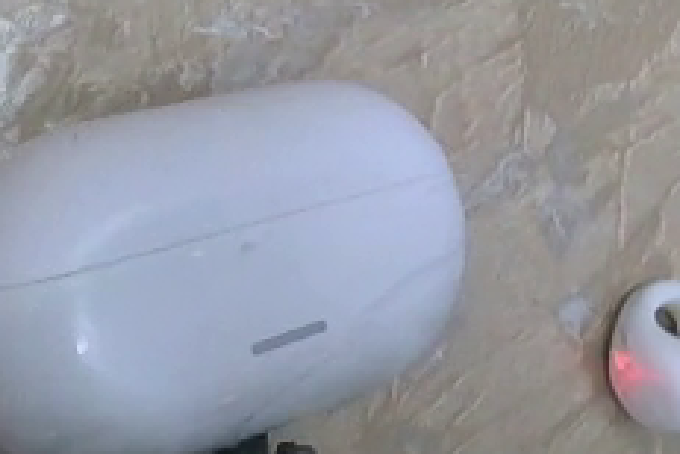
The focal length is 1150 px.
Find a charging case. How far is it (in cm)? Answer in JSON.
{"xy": [172, 281], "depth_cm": 12.0}
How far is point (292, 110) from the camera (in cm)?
13.4
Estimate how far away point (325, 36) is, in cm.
15.9
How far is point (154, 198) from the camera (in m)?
0.12
